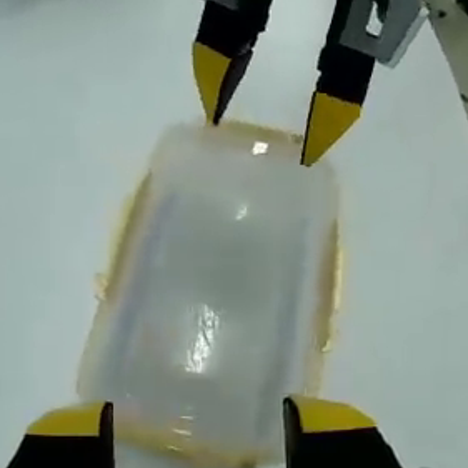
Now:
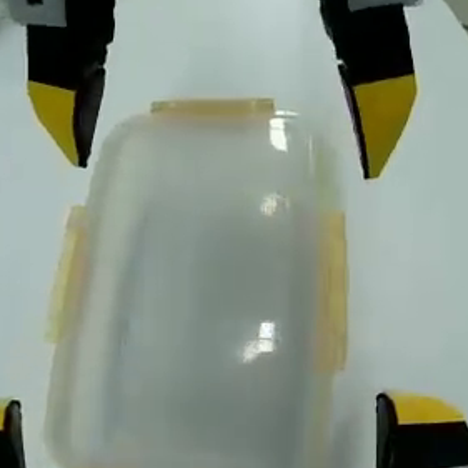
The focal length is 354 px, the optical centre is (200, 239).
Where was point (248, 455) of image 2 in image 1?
[230, 435]
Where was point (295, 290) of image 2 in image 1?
[290, 300]
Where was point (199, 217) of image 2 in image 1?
[219, 221]
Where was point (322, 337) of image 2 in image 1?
[306, 343]
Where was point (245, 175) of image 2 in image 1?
[264, 194]
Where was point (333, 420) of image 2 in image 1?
hidden
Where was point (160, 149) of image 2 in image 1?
[193, 152]
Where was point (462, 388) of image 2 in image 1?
[411, 408]
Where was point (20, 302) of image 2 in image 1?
[34, 261]
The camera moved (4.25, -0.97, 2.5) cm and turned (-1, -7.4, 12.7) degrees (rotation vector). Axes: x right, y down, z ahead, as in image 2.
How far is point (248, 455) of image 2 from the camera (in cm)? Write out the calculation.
Same point in image 1: (230, 435)
Lens distortion: too large to triangulate
Depth by eye: about 16.4 cm
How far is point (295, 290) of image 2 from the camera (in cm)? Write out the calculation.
Same point in image 1: (290, 300)
Lens distortion: small
Without the rotation = (290, 300) rotated by (1, 7.4, -12.7) degrees = (351, 269)
Disparity in x = 351 - 295 = 56 px
Pixels from centre = 351 - 200 = 151 px
Depth = (focal length * move right - pixels from centre * move ahead) / disparity = (354 * 4.25 - 151 * 2.5) / 56 = (1504.5 - 377.5) / 56 = 1127 / 56 = 20.1 cm
